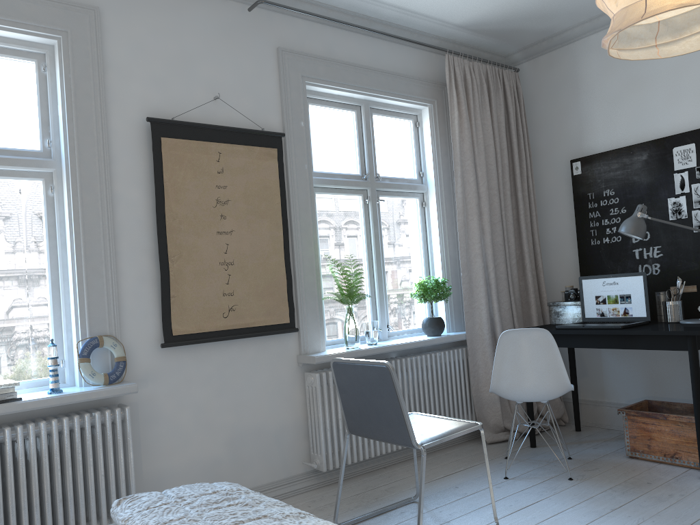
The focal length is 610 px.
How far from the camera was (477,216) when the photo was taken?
4.11 meters

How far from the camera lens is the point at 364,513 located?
9.74 ft

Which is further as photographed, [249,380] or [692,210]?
[692,210]

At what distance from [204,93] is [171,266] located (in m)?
0.96

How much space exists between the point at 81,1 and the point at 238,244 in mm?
1369

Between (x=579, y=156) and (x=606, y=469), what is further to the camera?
(x=579, y=156)

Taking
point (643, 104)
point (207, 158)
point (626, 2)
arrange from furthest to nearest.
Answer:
point (643, 104), point (207, 158), point (626, 2)

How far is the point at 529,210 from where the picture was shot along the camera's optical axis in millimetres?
4479

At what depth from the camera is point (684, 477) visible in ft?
10.3

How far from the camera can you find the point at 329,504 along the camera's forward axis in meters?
3.13

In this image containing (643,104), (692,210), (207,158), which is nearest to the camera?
(207,158)

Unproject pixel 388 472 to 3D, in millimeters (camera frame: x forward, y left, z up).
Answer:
(3601, -229, -1183)

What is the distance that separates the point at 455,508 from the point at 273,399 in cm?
111

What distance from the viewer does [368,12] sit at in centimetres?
379

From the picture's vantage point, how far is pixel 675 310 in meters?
3.57

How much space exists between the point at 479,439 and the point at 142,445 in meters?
2.32

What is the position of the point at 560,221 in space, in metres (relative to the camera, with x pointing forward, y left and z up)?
(4.49, -1.56, 0.39)

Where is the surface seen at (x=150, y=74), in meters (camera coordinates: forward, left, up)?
(3.05, 1.00, 1.00)

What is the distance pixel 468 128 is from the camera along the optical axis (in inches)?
162

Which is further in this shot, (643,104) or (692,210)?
(643,104)

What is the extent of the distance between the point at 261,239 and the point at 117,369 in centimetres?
101

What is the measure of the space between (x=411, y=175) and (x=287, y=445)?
204 centimetres

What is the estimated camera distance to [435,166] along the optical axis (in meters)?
4.27
